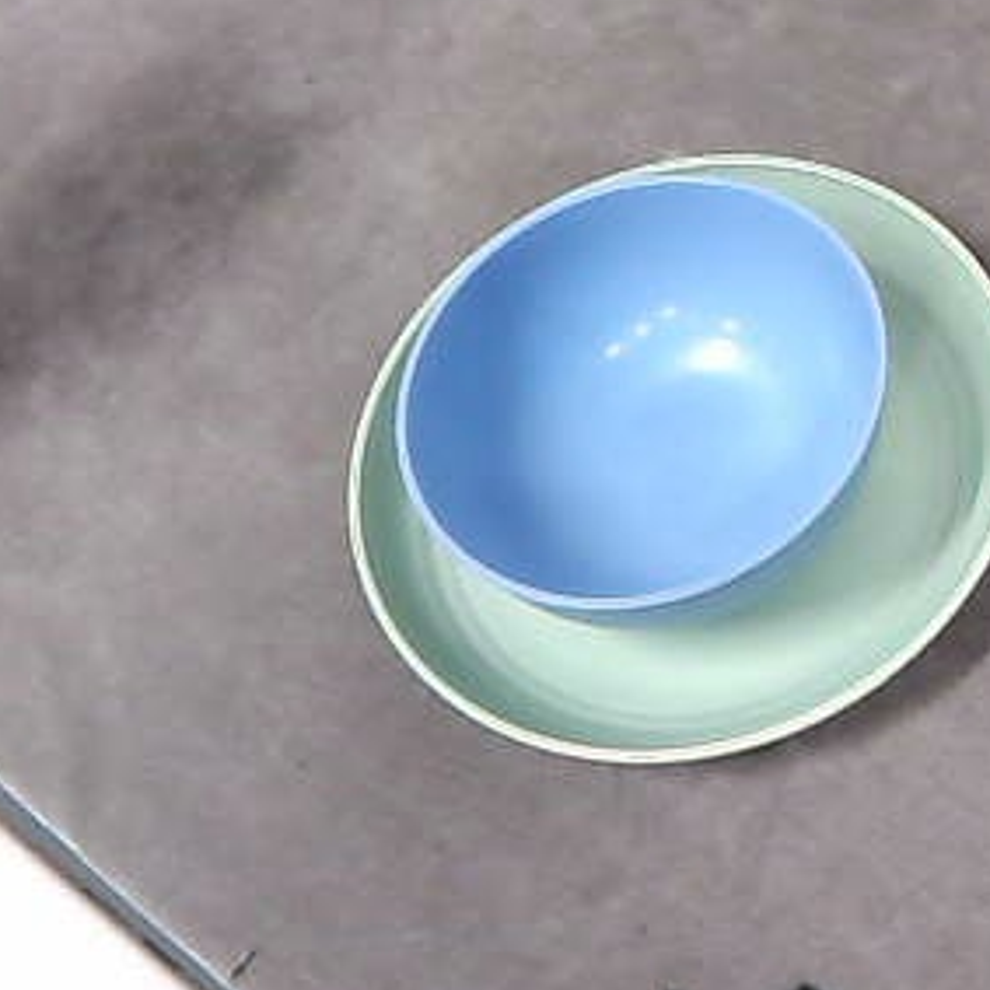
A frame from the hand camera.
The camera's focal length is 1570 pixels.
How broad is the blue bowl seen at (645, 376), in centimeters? About 13.1 centimeters across.
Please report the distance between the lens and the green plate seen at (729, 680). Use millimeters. Close to 433 millimeters.
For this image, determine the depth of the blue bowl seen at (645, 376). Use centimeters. Roughly 47.0 centimeters.
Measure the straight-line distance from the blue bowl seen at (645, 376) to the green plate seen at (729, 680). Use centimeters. Around 10.1 centimeters, point to point.
